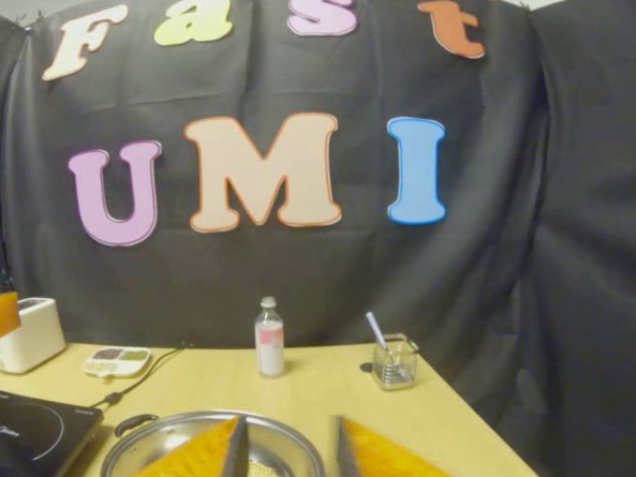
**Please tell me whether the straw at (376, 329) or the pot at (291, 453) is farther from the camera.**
The straw

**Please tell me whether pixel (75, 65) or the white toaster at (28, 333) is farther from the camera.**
Pixel (75, 65)

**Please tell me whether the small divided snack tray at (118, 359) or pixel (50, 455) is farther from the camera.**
The small divided snack tray at (118, 359)

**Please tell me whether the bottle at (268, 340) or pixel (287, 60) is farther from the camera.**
Pixel (287, 60)

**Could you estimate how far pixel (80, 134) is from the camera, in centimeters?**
Roughly 75.4 cm

